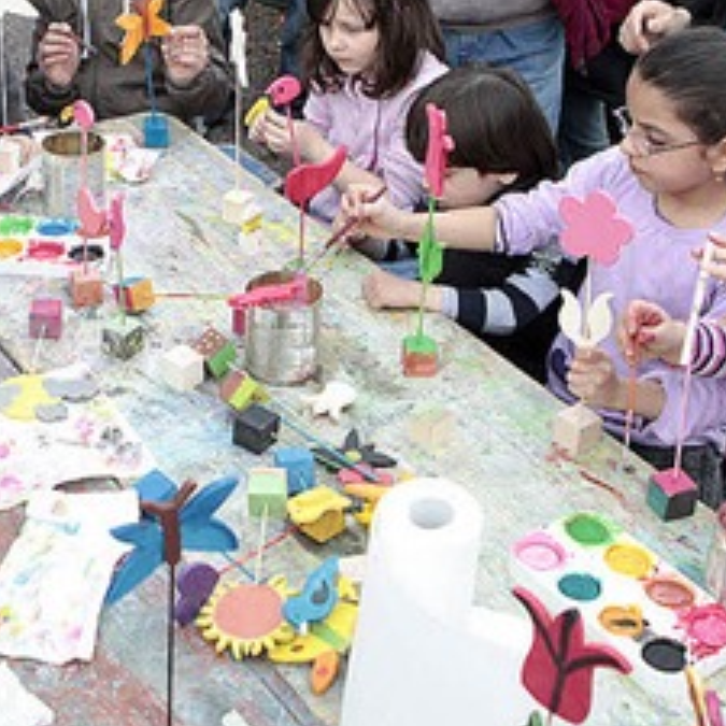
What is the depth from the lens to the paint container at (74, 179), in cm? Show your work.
Opposite edges: (73, 129), (73, 218)
Actual size across the view ≈ 17.9 cm
Apparent size = 218 − 129 = 89 px
Focal length ≈ 1470 px
Depth = focal length × actual size / apparent size = 1470 × 17.9 / 89 = 295.7 cm
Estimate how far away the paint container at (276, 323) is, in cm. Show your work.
Opposite edges: (281, 272), (281, 387)
Actual size across the view ≈ 18.3 cm
Apparent size = 387 − 272 = 115 px
Depth = focal length × actual size / apparent size = 1470 × 18.3 / 115 = 233.9 cm
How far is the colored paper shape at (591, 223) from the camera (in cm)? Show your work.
Opposite edges: (560, 230), (634, 230)
Actual size across the view ≈ 11.0 cm
Apparent size = 634 − 560 = 74 px
Depth = focal length × actual size / apparent size = 1470 × 11.0 / 74 = 218.5 cm
